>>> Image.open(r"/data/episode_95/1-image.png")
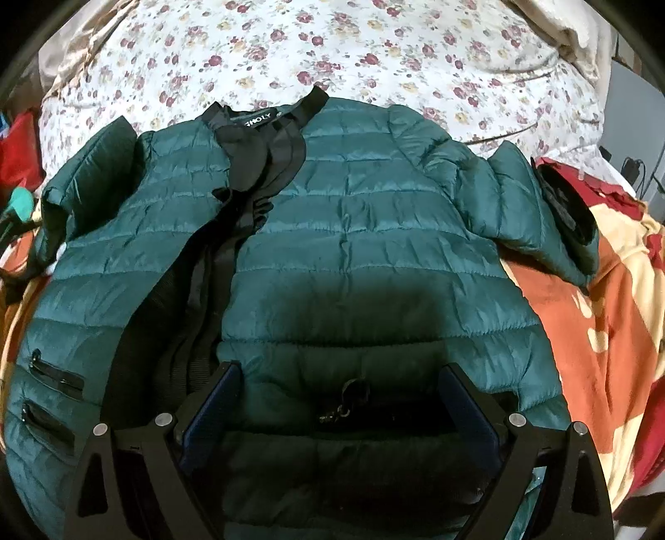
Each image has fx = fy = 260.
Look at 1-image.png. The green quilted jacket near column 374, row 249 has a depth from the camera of 15.9 centimetres.
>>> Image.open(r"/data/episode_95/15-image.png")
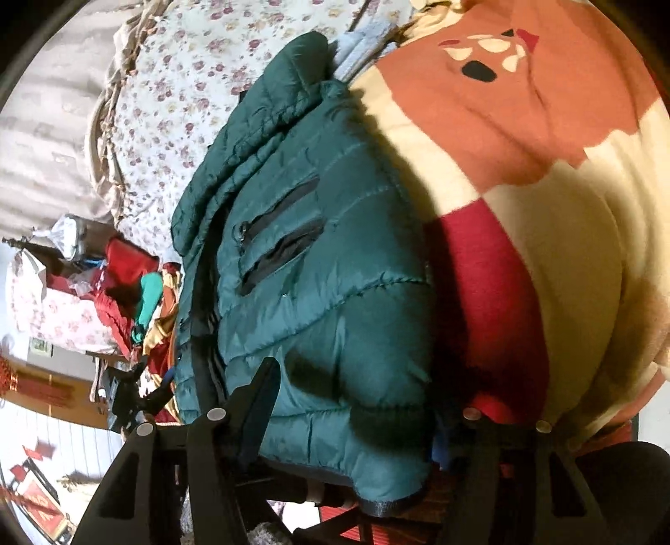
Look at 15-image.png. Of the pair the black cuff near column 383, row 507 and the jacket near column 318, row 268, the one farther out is the jacket.
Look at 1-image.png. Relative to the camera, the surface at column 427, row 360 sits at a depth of 11.3 centimetres.
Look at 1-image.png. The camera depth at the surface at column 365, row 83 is 29.4 centimetres.
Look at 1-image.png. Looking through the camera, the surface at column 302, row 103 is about 25.8 centimetres away.
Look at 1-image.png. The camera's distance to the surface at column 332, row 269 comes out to 14.7 centimetres.
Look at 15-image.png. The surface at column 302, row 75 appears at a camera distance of 21.4 centimetres.
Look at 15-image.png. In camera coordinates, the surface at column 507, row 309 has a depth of 8.8 centimetres.
